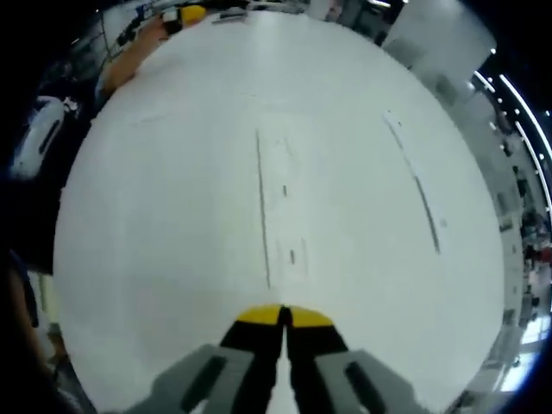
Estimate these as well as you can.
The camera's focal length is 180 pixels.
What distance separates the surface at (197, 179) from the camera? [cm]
Approximately 15.8cm.
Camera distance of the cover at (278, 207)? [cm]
Approximately 16.1cm.
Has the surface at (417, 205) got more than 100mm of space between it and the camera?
Yes.
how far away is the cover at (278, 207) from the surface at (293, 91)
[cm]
Approximately 19.1cm.
